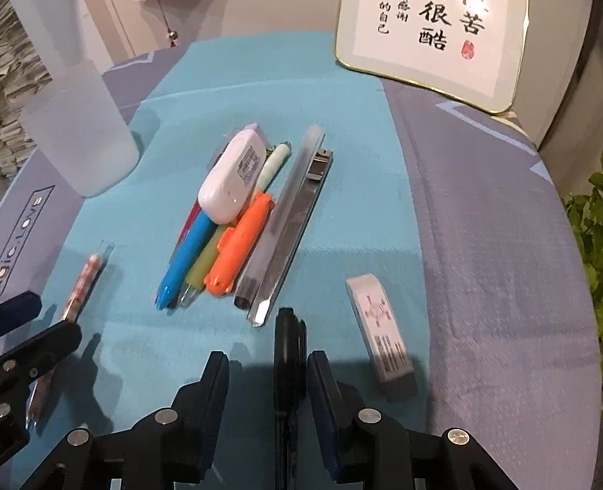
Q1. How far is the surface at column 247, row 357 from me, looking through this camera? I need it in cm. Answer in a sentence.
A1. The image puts the surface at column 247, row 357 at a depth of 13.3 cm.

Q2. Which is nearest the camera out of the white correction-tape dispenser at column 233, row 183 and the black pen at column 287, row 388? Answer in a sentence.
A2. In the depth comparison of the white correction-tape dispenser at column 233, row 183 and the black pen at column 287, row 388, the closer one is the black pen.

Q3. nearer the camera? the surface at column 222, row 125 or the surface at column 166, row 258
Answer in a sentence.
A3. Of the surface at column 222, row 125 and the surface at column 166, row 258, the camera is closer to the surface at column 166, row 258.

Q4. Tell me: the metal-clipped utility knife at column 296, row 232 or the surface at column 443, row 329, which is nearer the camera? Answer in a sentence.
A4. Looking at the metal-clipped utility knife at column 296, row 232 and the surface at column 443, row 329, the camera sits closer to the surface at column 443, row 329.

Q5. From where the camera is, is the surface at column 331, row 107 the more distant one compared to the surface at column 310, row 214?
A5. yes

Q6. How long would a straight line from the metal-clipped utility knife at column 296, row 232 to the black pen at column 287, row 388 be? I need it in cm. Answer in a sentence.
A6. A string stretched from the metal-clipped utility knife at column 296, row 232 to the black pen at column 287, row 388 would measure 8.3 cm.

